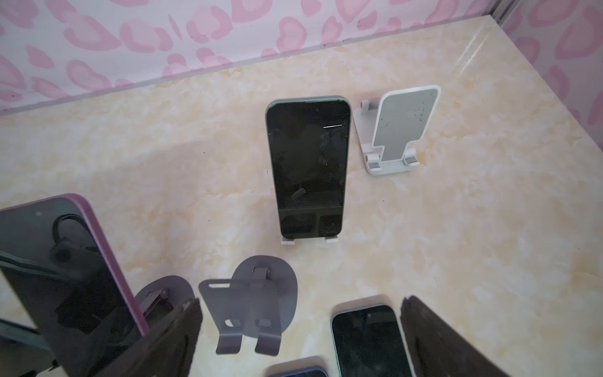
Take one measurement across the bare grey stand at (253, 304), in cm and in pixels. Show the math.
True span ≈ 10.2 cm
Edge pixels: (241, 262), (267, 354)
Span in the image = √((267 − 241)² + (354 − 262)²) = 96 px
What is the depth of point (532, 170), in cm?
28.8
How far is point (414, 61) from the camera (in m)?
0.369
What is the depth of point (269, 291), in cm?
15.8
